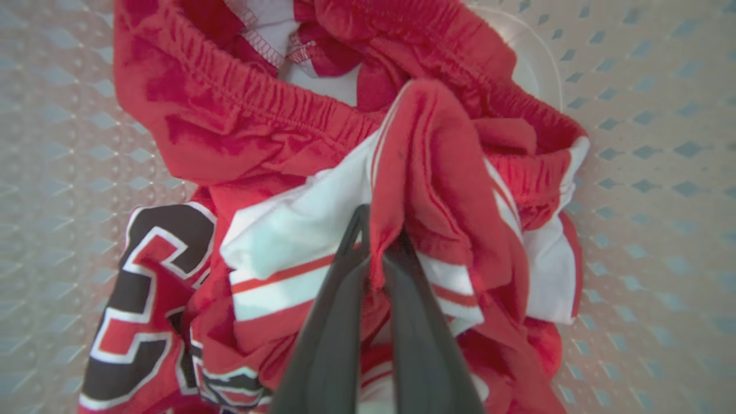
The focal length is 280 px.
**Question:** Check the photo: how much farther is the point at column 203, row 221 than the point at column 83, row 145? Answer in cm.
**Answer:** 3.2

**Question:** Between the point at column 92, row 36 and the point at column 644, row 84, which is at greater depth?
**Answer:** point at column 644, row 84

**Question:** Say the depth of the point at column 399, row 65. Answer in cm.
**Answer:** 13.4

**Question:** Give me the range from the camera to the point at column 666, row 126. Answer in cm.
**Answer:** 10.3

